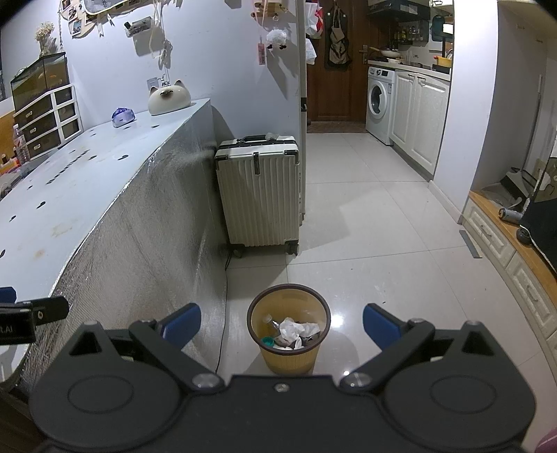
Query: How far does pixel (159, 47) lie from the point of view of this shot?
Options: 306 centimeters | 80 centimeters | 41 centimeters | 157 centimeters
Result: 80 centimeters
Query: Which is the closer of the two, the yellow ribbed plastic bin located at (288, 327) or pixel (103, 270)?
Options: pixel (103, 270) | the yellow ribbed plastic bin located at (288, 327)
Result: pixel (103, 270)
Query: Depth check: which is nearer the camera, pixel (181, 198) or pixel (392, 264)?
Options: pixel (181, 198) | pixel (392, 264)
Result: pixel (181, 198)
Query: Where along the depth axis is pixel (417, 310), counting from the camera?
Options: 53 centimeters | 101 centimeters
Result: 101 centimeters
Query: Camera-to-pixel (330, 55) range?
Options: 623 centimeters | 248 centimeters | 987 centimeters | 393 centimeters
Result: 248 centimeters
